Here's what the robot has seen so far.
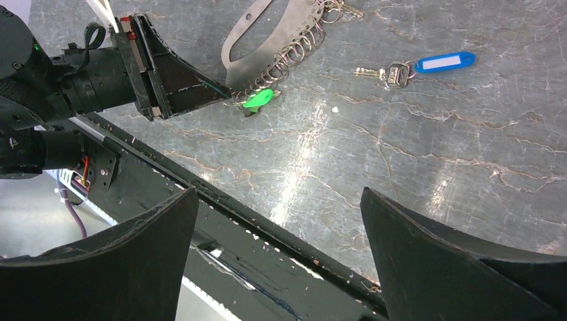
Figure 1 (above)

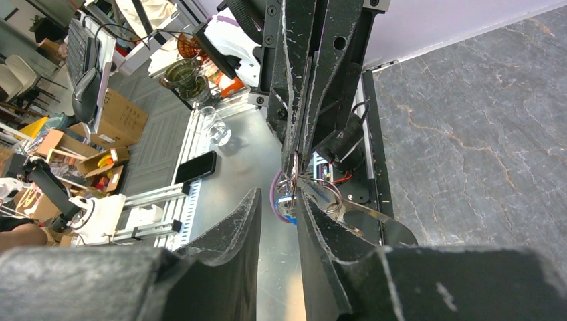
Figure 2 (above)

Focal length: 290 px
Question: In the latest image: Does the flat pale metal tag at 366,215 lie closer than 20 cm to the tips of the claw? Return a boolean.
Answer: False

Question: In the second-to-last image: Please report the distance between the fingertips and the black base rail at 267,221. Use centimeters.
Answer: 21.2

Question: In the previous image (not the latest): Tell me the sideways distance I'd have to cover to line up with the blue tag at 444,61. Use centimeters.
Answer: right 14.8

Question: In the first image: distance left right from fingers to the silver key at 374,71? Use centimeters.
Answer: right 9.7

